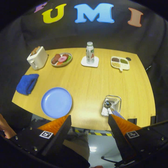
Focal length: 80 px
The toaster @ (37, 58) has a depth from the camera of 53.3 centimetres.
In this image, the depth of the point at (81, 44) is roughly 71.9 centimetres.
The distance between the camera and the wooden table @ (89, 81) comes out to 48.6 centimetres.
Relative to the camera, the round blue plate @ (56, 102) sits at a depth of 41.9 centimetres.
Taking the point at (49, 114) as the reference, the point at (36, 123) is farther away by 29.0 centimetres.
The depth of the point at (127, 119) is 32.0 centimetres.
